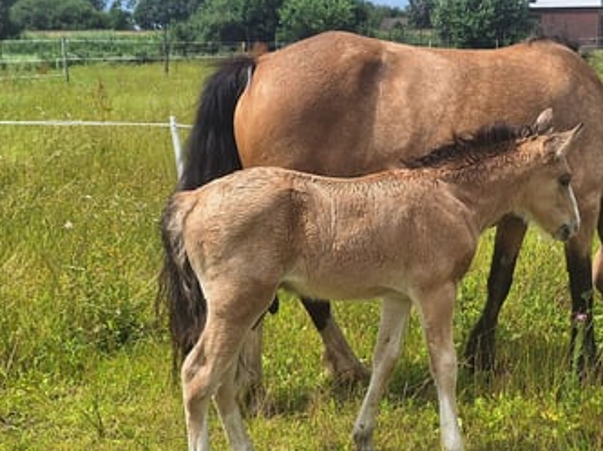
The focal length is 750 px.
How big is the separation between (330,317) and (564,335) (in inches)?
64.8

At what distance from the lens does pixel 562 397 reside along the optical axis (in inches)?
165

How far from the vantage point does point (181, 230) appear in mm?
3636

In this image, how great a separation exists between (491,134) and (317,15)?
42.1m

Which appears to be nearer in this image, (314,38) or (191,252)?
(191,252)

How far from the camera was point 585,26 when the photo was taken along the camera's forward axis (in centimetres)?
6011

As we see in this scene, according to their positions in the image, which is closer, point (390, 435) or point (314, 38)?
point (390, 435)

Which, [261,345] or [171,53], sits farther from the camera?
[171,53]

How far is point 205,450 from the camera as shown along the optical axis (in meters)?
3.49

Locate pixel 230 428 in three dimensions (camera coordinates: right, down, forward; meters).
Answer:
(-0.33, 0.99, 3.73)

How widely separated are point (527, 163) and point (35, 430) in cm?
302

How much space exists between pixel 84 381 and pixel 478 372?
2449 millimetres

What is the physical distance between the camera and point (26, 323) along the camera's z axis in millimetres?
5251

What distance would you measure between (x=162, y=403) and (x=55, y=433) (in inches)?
22.2

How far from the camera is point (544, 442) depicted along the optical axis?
3700 mm

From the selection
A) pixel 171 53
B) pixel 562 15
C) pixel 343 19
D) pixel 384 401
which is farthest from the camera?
pixel 562 15

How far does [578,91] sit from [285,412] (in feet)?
8.89

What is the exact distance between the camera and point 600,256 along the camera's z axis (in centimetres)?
505

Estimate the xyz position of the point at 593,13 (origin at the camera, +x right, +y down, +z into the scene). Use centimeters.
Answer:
(2420, -1772, 6048)

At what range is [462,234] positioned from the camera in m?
3.55

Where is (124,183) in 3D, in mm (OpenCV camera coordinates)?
(-1852, -433, 8595)

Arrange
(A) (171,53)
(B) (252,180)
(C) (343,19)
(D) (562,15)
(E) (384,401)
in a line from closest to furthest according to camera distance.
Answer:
(B) (252,180), (E) (384,401), (A) (171,53), (C) (343,19), (D) (562,15)

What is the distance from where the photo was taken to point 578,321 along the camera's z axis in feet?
14.5
